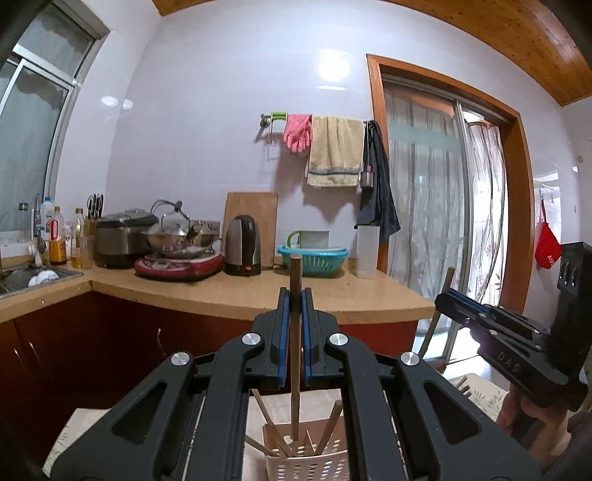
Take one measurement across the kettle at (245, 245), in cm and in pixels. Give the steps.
Real size ≈ 14.1 cm
Endpoints: (224, 245), (260, 245)
Size in the image = 260 − 224 = 36 px
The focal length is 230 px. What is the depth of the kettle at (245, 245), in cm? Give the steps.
Distance from the camera = focal length × real size / size in the image = 230 × 14.1 / 36 = 90.1 cm
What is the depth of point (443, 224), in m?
1.33
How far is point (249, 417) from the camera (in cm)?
36.3
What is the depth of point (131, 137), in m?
1.09
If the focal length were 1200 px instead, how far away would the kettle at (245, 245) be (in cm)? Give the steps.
Distance from the camera = focal length × real size / size in the image = 1200 × 14.1 / 36 = 470.0 cm
